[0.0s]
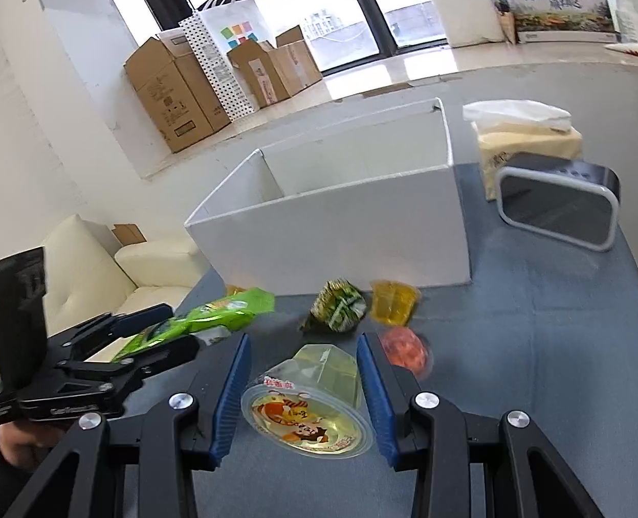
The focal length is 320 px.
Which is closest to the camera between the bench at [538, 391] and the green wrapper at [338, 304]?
The bench
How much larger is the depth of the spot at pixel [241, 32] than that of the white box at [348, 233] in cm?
54.5 centimetres
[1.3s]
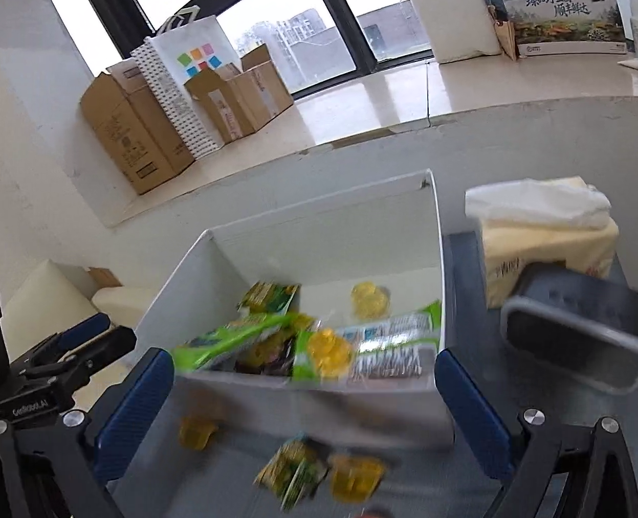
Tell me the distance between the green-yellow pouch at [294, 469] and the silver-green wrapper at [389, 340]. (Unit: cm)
13.8 centimetres
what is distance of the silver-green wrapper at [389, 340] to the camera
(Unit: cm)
27.2 centimetres
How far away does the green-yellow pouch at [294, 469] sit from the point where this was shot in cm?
20.4 centimetres
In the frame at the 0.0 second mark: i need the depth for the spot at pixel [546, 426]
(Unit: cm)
14.4 centimetres
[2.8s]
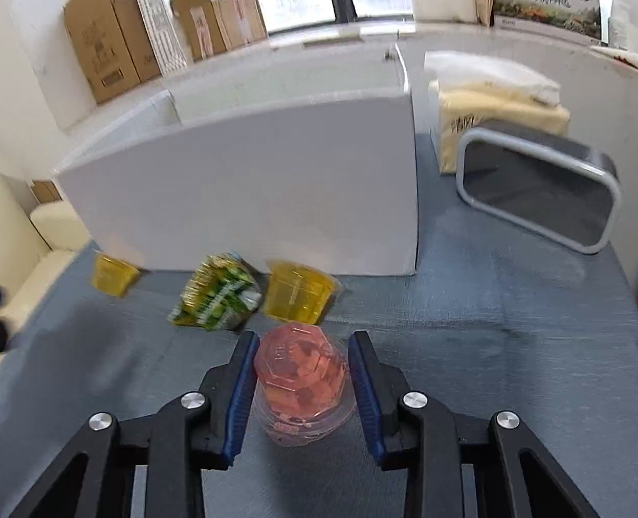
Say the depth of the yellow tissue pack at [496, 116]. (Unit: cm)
22.1 centimetres
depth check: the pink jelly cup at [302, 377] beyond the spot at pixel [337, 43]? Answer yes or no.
No
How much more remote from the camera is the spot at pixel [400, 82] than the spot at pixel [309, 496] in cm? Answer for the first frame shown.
28.2 centimetres
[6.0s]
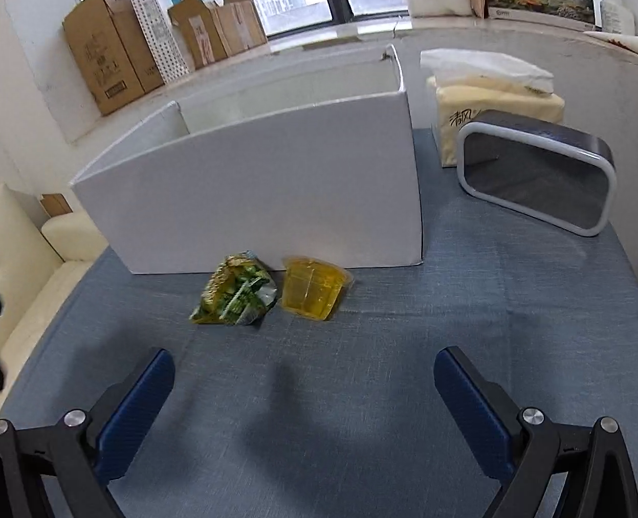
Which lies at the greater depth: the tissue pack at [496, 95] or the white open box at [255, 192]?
The tissue pack
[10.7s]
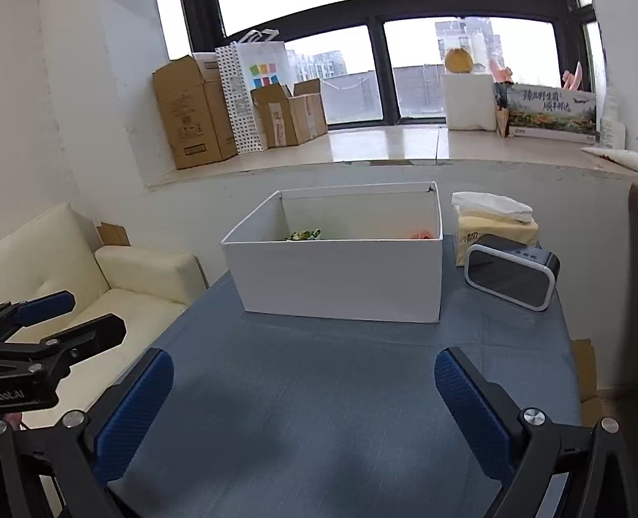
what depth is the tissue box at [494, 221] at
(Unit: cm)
41.7 centimetres
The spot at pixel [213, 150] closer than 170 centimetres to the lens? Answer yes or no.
Yes
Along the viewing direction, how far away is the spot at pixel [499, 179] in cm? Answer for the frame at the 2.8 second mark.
20.6 centimetres
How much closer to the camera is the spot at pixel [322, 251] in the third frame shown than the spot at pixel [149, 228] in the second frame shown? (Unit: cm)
50.4 centimetres
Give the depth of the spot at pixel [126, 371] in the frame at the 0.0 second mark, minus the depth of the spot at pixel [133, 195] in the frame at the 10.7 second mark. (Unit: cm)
-82.8 centimetres
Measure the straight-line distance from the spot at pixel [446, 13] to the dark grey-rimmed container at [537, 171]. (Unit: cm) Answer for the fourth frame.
64.2 centimetres
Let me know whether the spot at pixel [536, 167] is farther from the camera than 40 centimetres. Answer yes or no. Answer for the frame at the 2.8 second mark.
No
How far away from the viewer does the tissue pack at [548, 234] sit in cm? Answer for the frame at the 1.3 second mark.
20.2 centimetres
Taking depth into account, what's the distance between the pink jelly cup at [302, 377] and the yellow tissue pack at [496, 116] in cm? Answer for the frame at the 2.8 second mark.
25.8 centimetres
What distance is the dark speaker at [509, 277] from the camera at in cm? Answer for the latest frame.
36.3 centimetres
